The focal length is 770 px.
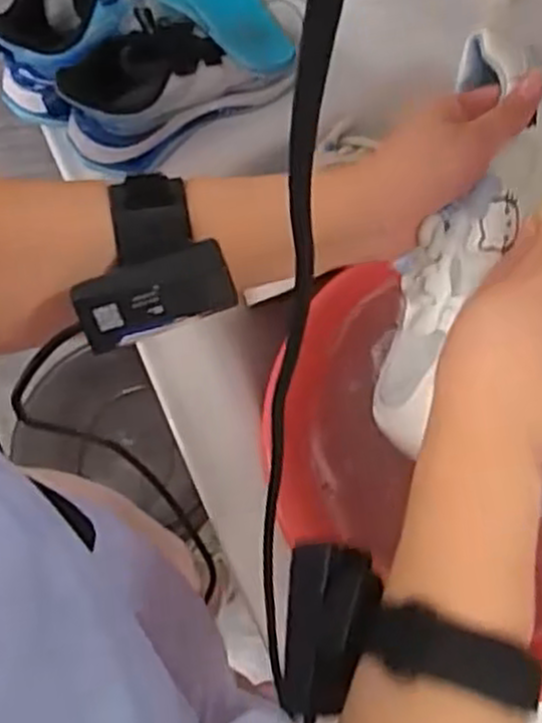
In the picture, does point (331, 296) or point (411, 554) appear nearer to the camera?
point (411, 554)

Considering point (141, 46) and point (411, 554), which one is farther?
point (141, 46)

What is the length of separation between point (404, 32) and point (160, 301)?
501mm

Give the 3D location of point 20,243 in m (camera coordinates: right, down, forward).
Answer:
(-0.109, -0.054, 0.348)

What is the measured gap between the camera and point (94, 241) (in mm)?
360

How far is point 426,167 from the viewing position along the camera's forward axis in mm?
383

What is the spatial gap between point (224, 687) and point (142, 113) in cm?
39.4

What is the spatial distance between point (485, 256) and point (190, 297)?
6.32 inches

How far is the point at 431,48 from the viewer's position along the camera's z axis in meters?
0.703

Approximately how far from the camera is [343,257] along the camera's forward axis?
1.302 feet

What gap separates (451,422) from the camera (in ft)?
1.098

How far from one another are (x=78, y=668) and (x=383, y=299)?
417 millimetres

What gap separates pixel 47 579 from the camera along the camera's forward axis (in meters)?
0.318

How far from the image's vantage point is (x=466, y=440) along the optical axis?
327mm

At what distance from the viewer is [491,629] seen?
0.948ft

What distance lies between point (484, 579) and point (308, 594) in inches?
3.05

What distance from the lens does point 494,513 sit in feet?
1.015

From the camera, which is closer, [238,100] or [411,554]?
[411,554]

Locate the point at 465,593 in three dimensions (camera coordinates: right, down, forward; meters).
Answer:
(0.076, 0.088, 0.296)

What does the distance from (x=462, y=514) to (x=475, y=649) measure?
1.96 inches

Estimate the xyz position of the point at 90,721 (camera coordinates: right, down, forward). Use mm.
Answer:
(-63, 128, 298)
